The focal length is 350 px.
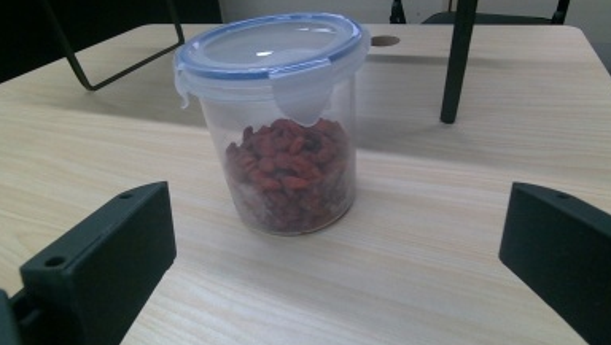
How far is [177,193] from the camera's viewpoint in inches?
10.84

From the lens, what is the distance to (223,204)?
10.18 inches

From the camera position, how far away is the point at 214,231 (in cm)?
23.7

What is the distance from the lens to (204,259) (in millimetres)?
218

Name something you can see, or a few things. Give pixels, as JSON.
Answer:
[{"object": "jar", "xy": [274, 124]}]

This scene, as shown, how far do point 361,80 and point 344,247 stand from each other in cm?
26.2

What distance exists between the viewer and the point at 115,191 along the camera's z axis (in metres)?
0.28

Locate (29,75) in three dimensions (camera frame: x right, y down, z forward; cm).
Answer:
(-44.5, -15.6, 55.0)

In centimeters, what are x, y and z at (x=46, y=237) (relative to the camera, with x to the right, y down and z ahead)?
(-18.6, 4.7, 24.6)

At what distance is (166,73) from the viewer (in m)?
0.50

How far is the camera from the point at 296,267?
207 millimetres

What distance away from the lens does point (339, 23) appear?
202mm
